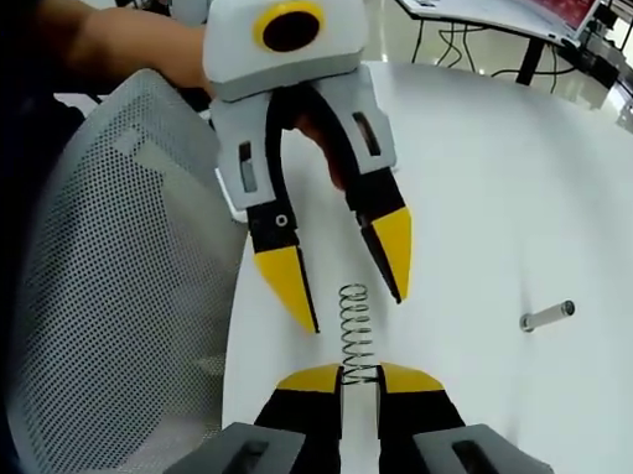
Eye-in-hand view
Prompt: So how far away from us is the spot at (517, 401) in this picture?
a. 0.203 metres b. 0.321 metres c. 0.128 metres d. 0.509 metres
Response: c. 0.128 metres

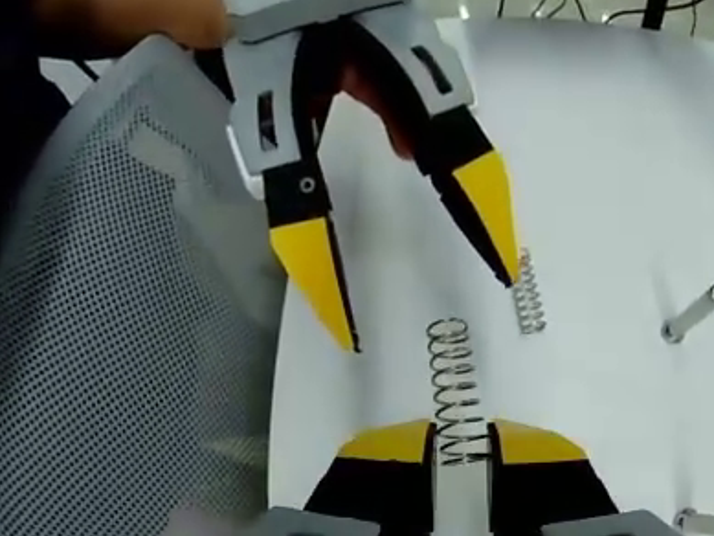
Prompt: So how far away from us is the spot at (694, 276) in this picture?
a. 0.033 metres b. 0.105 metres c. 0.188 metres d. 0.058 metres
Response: c. 0.188 metres

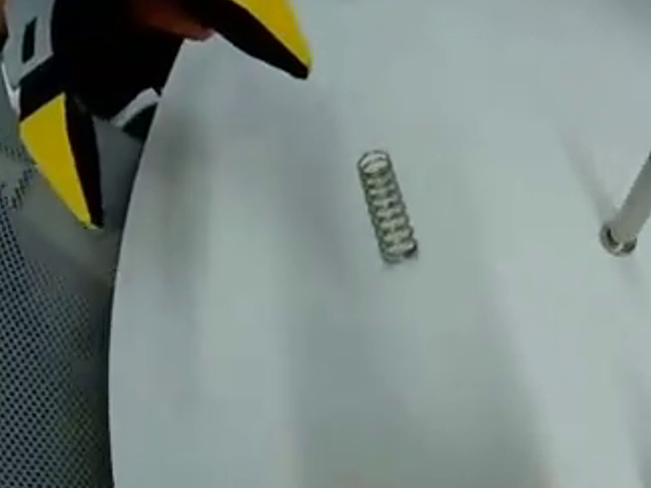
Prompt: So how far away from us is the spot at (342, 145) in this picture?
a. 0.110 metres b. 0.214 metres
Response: b. 0.214 metres

